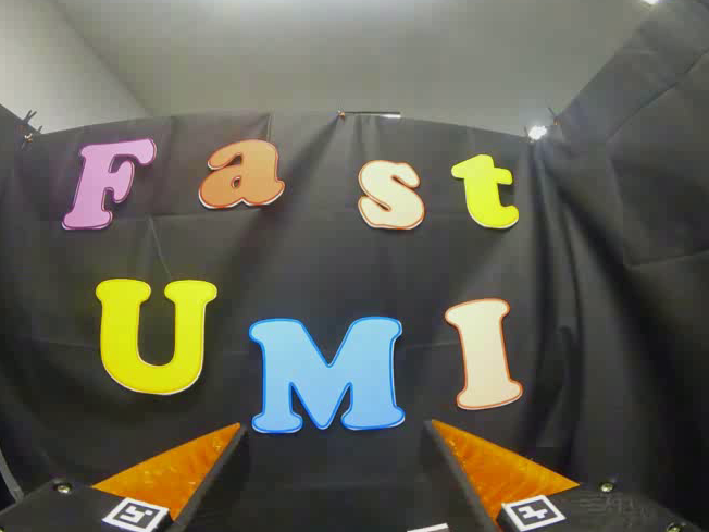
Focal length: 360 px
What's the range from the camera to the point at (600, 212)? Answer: 29.8 in
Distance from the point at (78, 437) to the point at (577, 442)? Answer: 49.7 in
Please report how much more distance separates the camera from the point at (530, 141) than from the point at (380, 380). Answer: 13.8 in
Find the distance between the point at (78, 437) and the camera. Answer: 24.1 in
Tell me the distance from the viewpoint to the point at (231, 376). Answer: 29.0 in
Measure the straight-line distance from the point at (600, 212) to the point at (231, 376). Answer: 40.3 in
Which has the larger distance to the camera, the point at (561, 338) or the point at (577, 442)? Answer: The point at (561, 338)
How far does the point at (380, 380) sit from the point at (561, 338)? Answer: 19.0 in
